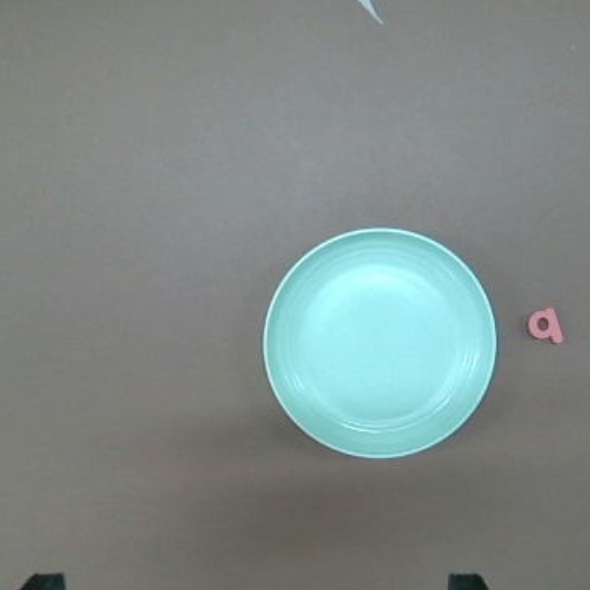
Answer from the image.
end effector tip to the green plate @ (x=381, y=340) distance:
41.6 cm.
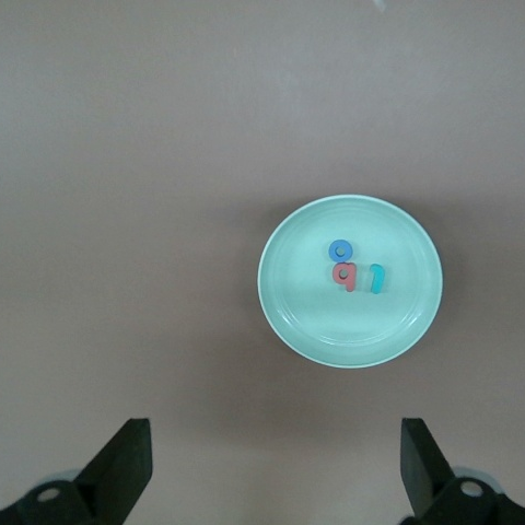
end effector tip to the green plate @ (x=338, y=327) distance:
32.8 cm.
